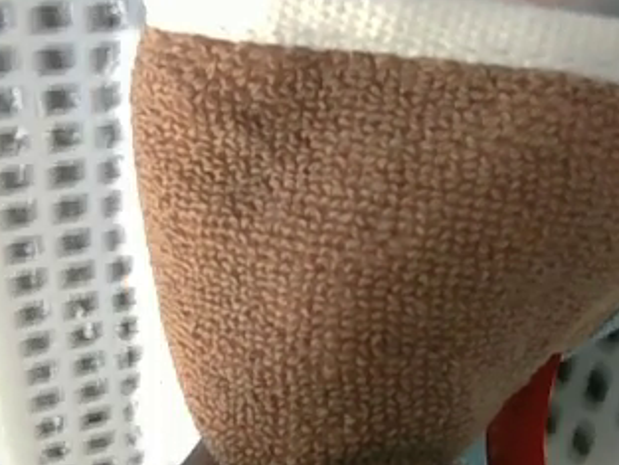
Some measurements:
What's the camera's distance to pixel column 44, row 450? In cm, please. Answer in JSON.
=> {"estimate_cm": 26.8}
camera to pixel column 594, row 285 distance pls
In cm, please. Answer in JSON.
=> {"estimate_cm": 9.0}
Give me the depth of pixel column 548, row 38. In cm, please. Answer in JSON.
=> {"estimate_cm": 7.8}
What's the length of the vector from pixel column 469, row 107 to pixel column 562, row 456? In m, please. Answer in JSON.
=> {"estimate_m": 0.139}
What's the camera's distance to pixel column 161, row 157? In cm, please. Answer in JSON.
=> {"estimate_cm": 9.0}
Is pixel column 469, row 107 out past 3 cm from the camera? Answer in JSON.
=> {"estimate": true}
